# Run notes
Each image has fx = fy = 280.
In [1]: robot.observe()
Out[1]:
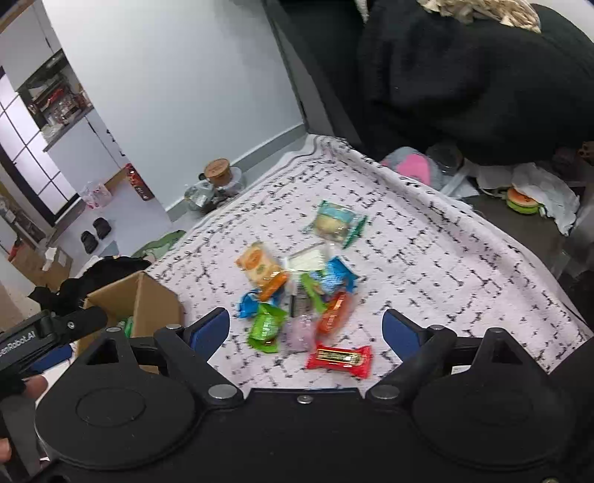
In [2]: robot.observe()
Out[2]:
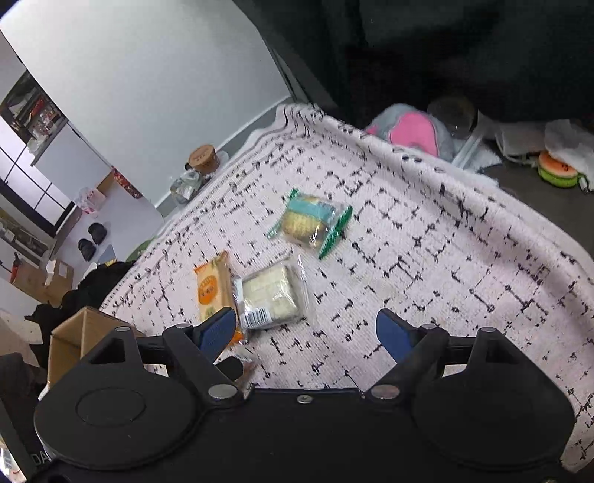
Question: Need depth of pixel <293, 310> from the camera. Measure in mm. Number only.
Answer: 228

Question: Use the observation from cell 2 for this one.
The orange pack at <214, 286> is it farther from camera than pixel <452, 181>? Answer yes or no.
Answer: Yes.

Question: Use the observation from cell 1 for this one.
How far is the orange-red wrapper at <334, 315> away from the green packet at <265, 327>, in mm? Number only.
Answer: 79

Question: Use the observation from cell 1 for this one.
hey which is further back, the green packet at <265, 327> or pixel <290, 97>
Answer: pixel <290, 97>

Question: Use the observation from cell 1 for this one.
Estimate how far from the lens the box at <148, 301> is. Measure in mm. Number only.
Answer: 310

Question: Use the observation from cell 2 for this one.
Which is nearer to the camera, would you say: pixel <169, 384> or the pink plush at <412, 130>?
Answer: pixel <169, 384>

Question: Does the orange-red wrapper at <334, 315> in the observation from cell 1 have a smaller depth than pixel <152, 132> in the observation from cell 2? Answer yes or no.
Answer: Yes.

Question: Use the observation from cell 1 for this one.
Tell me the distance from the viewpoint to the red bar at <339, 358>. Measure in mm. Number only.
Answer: 264

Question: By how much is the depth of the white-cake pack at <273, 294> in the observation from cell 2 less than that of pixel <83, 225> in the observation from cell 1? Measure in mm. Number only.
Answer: 1605

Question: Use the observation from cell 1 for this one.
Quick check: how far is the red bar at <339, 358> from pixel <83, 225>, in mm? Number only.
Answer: 2537

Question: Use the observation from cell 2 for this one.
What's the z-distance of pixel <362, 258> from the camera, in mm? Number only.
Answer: 245

